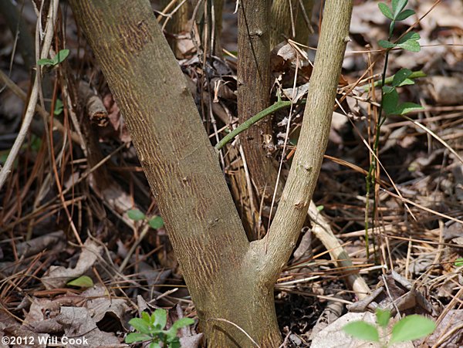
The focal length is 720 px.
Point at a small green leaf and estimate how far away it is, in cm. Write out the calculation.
Position in the image: (411, 329)
Opposite edges: (391, 336), (434, 322)
Apparent size = √((434 - 391)² + (336 - 322)²) = 45 px
Physical size ≈ 3.5 cm
Distance from the camera = focal length · physical size / apparent size = 720 · 3.5 / 45 = 56.0 cm
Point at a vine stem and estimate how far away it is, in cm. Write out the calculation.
Position in the image: (374, 161)
Opposite edges: (366, 257), (390, 35)
Apparent size = √((390 - 366)² + (257 - 35)²) = 223 px
Physical size ≈ 23.8 cm
Distance from the camera = focal length · physical size / apparent size = 720 · 23.8 / 223 = 76.8 cm
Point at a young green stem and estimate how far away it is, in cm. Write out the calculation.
Position in the image: (253, 121)
Opposite edges: (215, 145), (304, 100)
Apparent size = √((304 - 215)² + (145 - 100)²) = 100 px
Physical size ≈ 9.9 cm
Distance from the camera = focal length · physical size / apparent size = 720 · 9.9 / 100 = 71.3 cm
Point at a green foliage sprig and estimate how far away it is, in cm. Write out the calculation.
Position in the image: (141, 216)
Opposite edges: (127, 211), (163, 224)
Apparent size = √((163 - 127)² + (224 - 211)²) = 38 px
Physical size ≈ 4.6 cm
Distance from the camera = focal length · physical size / apparent size = 720 · 4.6 / 38 = 87.2 cm
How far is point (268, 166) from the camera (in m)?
0.784
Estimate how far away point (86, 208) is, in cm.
93.0
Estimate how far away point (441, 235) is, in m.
0.840
